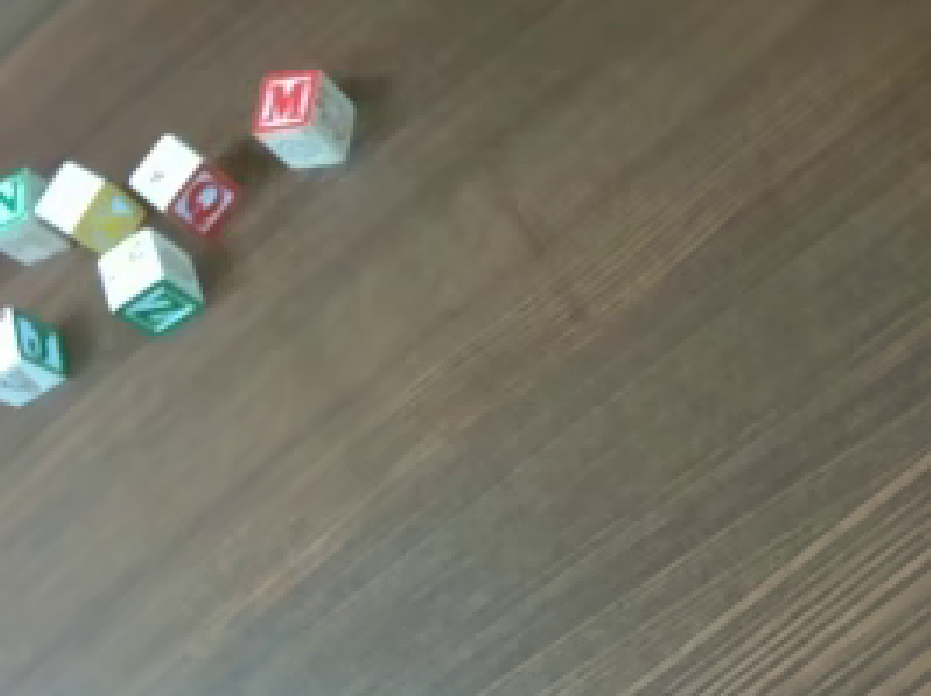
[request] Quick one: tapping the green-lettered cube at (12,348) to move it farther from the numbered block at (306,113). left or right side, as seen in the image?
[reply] right
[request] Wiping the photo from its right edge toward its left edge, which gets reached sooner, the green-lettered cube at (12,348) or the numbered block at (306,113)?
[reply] the numbered block
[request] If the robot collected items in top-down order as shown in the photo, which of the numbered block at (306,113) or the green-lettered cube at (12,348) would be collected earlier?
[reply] the numbered block
